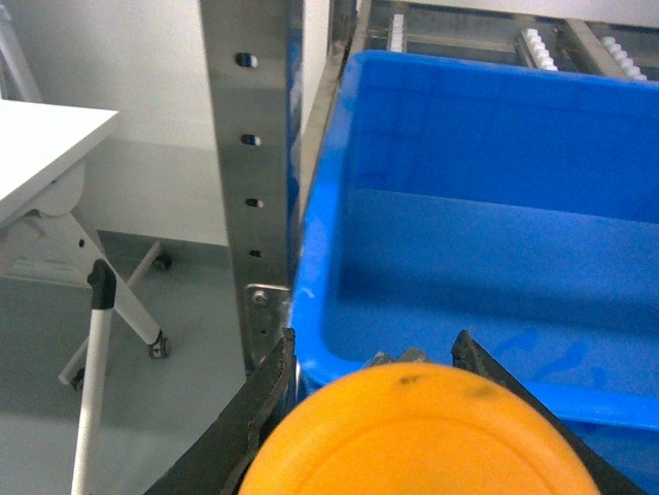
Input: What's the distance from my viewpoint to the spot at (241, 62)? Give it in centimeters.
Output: I'd say 23.6 centimetres.
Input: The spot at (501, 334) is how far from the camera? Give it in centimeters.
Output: Around 37.8 centimetres.
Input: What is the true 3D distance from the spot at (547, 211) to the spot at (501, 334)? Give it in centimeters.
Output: Close to 17.9 centimetres.
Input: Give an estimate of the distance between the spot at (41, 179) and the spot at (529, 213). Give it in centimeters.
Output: Somewhere around 68.9 centimetres.
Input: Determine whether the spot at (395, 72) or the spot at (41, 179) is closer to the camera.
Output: The spot at (395, 72).
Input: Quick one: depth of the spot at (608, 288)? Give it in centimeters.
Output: 41.5 centimetres from the camera.
